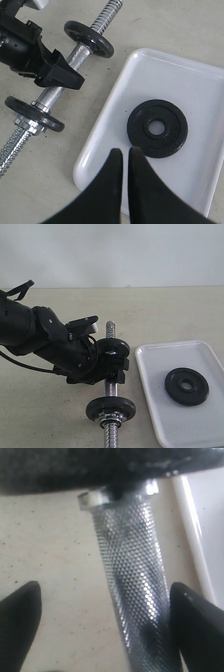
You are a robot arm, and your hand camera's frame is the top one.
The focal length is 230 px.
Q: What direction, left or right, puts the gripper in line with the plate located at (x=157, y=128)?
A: Right
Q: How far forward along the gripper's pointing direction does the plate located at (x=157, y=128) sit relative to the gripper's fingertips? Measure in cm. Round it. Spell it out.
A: Twenty-three centimetres
